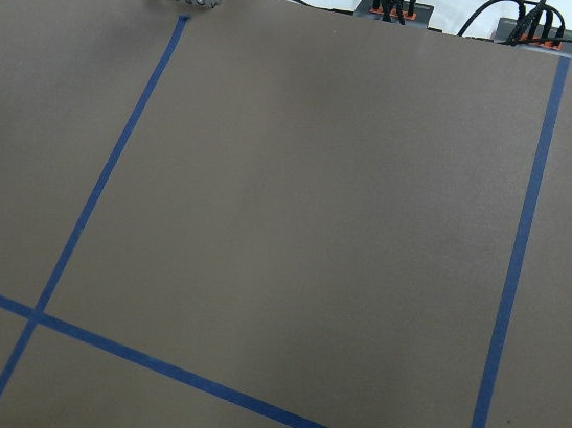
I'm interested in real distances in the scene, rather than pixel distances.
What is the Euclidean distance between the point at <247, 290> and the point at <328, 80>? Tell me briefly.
Estimated: 0.229 meters.
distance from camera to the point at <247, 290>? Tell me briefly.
Approximately 0.436 meters.
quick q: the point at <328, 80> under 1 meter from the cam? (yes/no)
Yes.
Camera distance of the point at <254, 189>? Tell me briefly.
0.468 meters or so.
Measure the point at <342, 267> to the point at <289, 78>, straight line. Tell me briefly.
Around 0.209 meters.
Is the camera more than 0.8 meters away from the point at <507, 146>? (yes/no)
No.
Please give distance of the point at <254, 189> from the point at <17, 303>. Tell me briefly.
Best guess: 0.249 meters.
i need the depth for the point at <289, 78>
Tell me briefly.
Around 0.503 meters.
